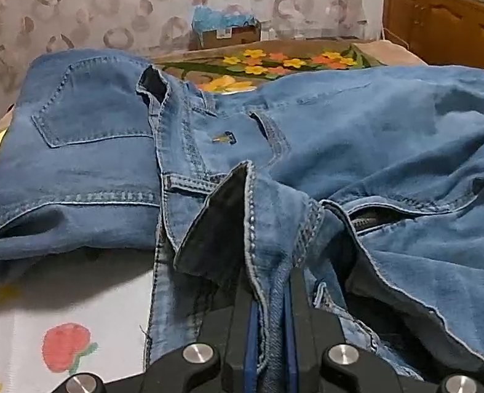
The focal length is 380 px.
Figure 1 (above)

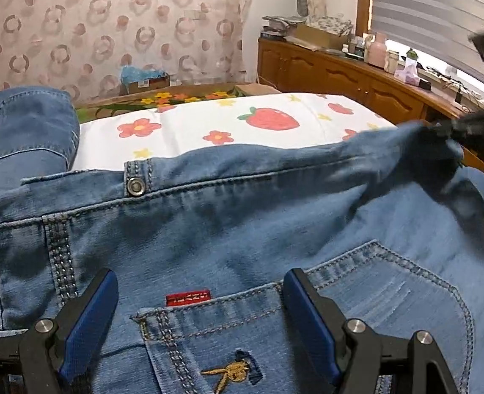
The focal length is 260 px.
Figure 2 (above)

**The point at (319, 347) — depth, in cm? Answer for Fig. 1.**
8.3 centimeters.

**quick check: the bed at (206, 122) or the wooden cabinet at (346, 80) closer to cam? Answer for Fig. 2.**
The bed.

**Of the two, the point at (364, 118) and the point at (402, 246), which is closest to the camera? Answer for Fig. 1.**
The point at (402, 246).

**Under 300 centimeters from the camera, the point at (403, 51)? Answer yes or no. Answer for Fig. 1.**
Yes.

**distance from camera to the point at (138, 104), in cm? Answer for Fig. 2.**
114.2 centimeters.

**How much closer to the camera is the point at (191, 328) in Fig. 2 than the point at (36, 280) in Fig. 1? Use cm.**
13.2 centimeters.

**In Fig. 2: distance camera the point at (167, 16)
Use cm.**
155.8 centimeters.

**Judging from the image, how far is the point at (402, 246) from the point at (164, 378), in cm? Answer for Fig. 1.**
18.7 centimeters.

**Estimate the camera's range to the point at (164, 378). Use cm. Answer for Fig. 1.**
7.0 centimeters.

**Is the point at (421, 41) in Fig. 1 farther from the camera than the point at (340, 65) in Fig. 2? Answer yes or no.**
Yes.

